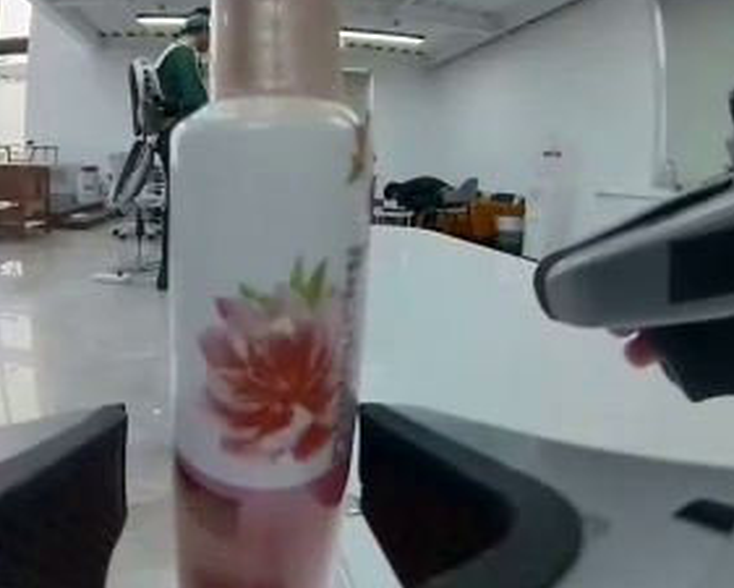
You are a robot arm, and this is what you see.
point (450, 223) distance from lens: 5.3 m
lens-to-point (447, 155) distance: 5.8 m
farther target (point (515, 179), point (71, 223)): point (515, 179)
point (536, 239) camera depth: 4.6 m
